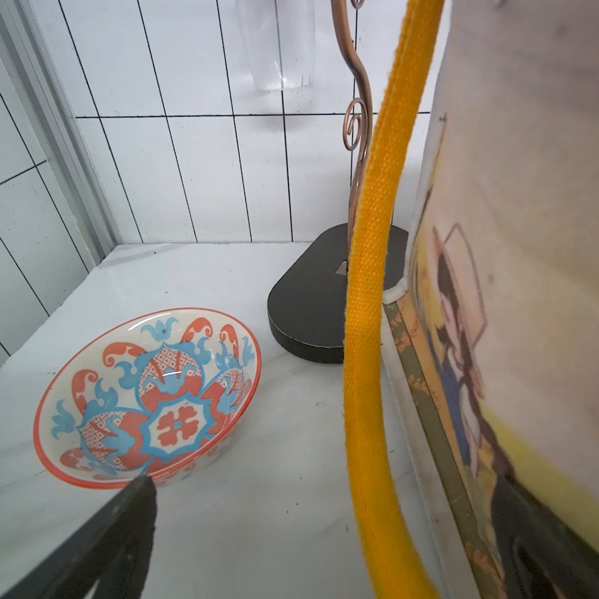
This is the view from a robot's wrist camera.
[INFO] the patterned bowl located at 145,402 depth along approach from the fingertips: 0.108 meters
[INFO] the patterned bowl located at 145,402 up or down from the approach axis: down
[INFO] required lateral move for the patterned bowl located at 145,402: left
